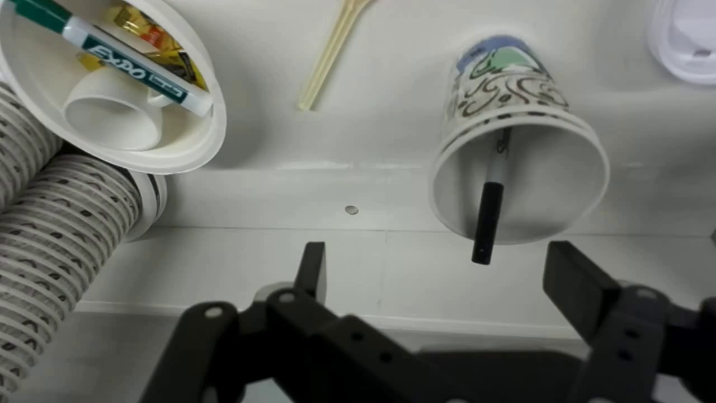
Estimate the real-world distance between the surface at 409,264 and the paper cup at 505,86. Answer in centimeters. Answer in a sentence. distance from the surface at 409,264 to the paper cup at 505,86 is roughly 23.9 cm
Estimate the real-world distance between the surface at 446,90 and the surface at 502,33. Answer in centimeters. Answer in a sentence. distance from the surface at 446,90 to the surface at 502,33 is roughly 5.5 cm
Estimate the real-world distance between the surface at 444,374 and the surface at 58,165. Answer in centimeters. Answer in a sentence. distance from the surface at 444,374 to the surface at 58,165 is roughly 39.1 cm
